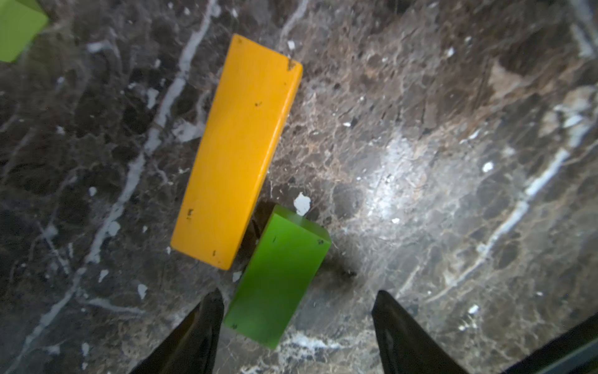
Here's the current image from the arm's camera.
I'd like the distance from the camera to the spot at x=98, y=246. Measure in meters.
0.114 m.
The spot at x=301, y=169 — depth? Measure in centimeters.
10.3 cm.
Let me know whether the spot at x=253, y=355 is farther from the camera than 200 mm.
Nope.
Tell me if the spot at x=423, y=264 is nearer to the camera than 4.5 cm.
Nope.
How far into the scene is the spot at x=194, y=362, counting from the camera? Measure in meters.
0.077 m.
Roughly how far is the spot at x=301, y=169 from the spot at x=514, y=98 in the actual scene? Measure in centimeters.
10.1 cm.
